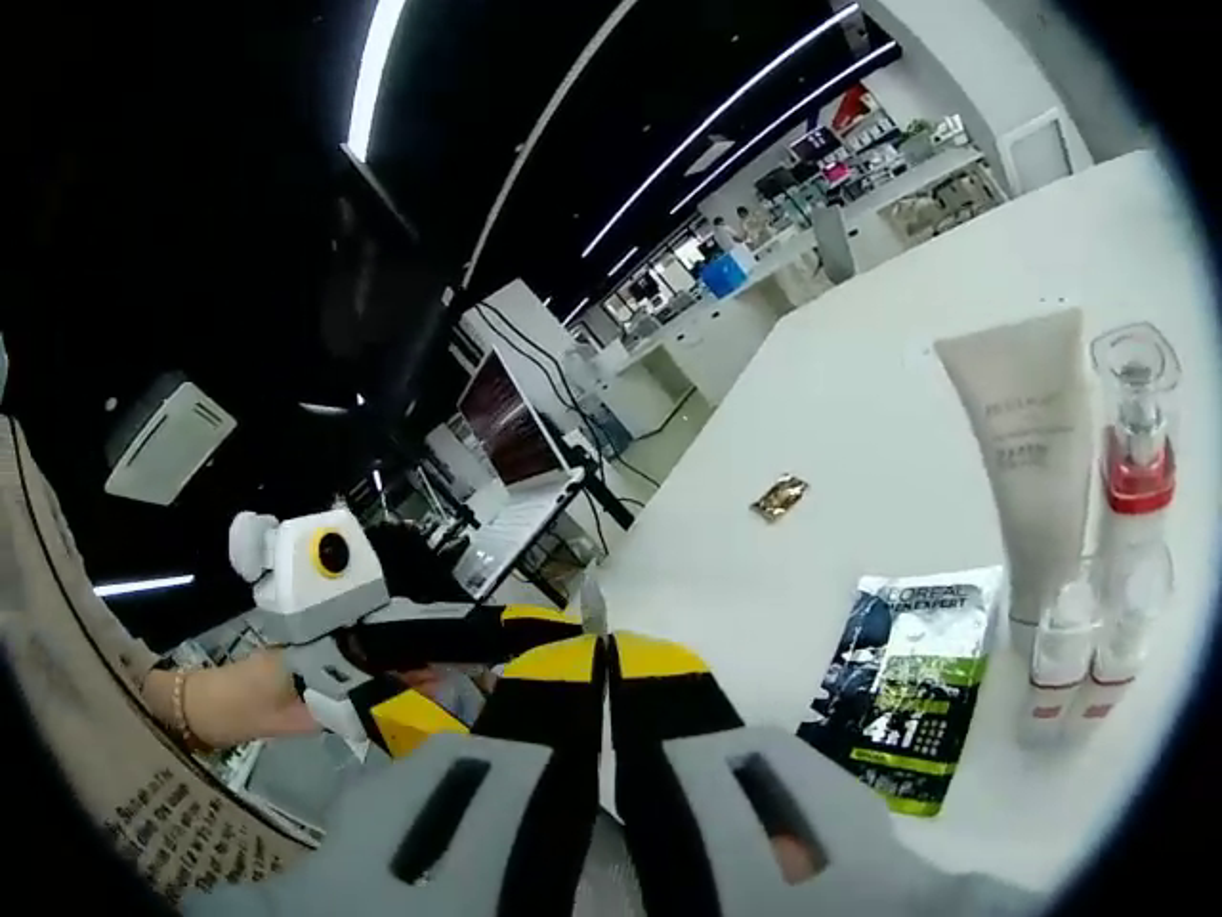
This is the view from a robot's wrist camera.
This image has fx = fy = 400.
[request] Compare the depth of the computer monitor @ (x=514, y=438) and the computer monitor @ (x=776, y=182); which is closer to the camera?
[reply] computer monitor @ (x=514, y=438)
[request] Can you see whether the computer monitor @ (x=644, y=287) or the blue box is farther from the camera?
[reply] computer monitor
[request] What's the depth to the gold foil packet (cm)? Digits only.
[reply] 42.9
